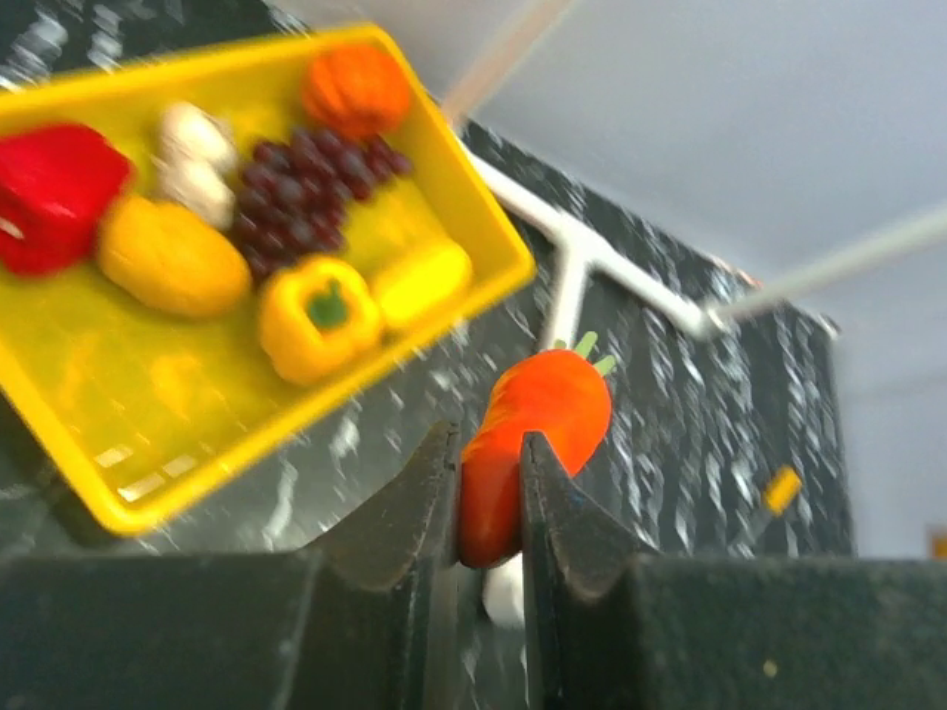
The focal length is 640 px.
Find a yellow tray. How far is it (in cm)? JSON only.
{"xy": [153, 400], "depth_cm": 40.4}
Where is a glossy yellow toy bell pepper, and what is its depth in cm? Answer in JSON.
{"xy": [317, 309], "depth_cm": 40.5}
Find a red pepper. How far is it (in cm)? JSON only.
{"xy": [34, 191], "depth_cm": 34.1}
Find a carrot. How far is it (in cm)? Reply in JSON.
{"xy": [549, 395], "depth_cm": 19.4}
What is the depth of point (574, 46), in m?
0.58
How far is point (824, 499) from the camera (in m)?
0.84
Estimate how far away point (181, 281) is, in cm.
38.7
